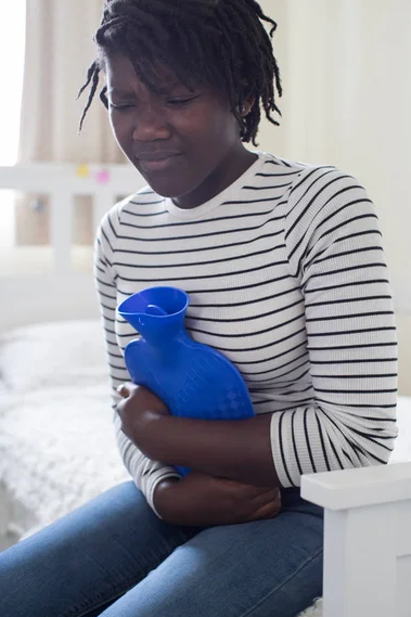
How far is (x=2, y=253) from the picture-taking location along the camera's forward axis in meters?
3.04

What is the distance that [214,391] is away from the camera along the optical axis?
102 cm

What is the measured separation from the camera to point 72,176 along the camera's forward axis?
307cm

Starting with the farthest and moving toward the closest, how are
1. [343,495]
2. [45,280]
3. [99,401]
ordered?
[45,280], [99,401], [343,495]

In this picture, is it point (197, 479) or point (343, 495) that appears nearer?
point (343, 495)

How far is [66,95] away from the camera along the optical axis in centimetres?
306

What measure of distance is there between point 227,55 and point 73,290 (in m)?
2.16

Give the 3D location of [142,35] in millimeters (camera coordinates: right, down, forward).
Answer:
(-79, -342, 1009)

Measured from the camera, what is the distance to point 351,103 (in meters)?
2.77

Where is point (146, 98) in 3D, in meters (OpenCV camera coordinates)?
(-0.07, -0.27, 1.03)

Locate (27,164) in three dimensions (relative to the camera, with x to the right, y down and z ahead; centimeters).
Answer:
(-67, -54, 304)

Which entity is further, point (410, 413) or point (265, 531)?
point (410, 413)

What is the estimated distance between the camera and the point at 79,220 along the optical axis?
10.3 ft

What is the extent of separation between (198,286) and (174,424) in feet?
0.63

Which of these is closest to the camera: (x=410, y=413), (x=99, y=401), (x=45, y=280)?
(x=410, y=413)

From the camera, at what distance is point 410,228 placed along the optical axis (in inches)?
99.3

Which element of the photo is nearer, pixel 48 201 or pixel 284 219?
pixel 284 219

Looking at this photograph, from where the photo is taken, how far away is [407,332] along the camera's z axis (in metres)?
2.58

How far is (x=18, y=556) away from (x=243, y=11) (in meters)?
0.77

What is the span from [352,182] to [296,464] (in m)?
0.36

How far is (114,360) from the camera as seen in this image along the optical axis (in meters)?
1.26

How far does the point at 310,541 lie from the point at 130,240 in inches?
20.3

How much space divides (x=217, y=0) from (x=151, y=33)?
0.32ft
